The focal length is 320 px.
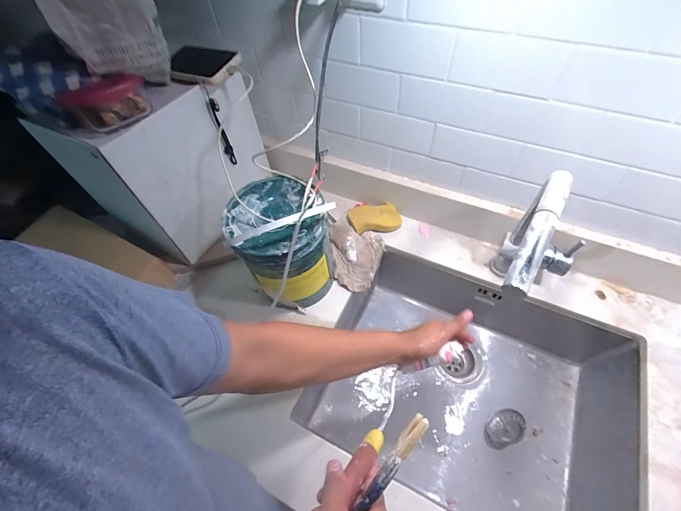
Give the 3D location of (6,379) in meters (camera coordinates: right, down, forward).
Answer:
(-0.169, 0.063, 0.162)

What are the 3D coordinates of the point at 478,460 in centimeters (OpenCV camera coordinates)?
(29.6, 44.0, 68.7)

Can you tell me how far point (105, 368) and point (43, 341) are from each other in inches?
1.53

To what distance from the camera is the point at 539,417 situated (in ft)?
2.374

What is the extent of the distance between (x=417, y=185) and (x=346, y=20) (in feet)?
1.095

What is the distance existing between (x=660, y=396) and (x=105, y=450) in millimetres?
775

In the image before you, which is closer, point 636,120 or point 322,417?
point 636,120

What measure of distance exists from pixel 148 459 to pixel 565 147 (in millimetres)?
647

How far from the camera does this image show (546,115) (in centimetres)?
48.3

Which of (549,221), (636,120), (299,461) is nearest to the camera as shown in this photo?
(549,221)

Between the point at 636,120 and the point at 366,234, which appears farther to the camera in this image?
the point at 366,234

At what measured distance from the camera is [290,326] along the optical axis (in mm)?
439

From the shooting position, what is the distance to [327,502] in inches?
11.78

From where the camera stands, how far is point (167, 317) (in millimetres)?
273

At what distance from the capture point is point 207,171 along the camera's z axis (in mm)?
642

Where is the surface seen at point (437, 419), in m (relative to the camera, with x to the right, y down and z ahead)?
(0.224, 0.379, 0.739)

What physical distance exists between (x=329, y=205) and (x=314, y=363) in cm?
23.4

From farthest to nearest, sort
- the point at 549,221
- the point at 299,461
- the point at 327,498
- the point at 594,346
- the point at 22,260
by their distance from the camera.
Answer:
the point at 594,346 → the point at 299,461 → the point at 549,221 → the point at 327,498 → the point at 22,260

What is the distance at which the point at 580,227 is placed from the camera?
1.980ft

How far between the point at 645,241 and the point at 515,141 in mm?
308

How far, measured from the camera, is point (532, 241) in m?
0.386

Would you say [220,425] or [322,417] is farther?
[322,417]

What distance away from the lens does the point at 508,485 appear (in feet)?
2.173
